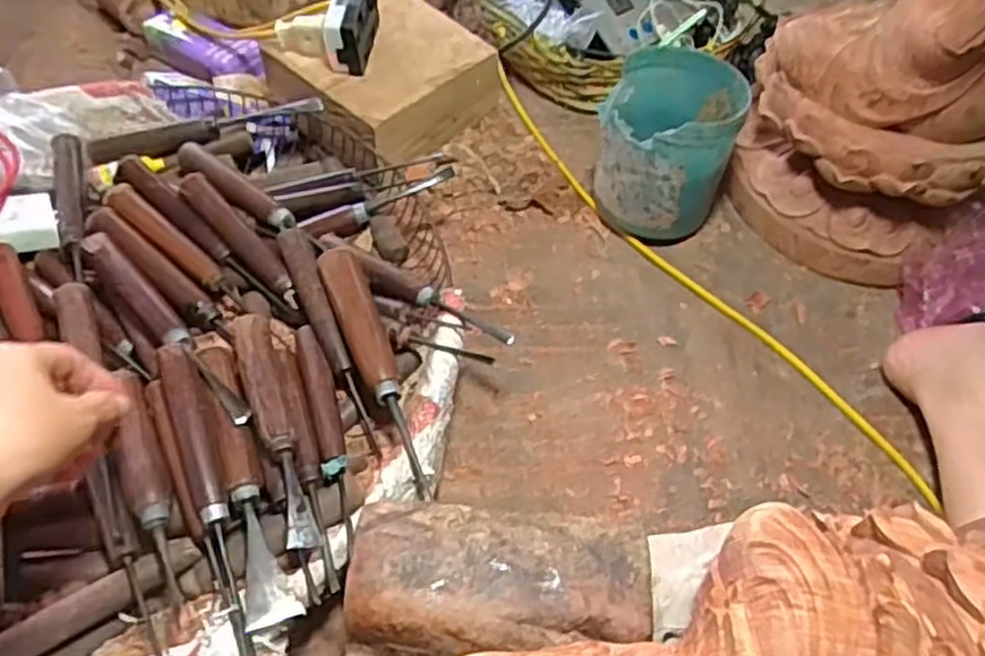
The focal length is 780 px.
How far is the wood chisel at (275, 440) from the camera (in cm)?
48.5
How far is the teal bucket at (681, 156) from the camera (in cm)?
66.8
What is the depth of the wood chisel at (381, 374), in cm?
51.7
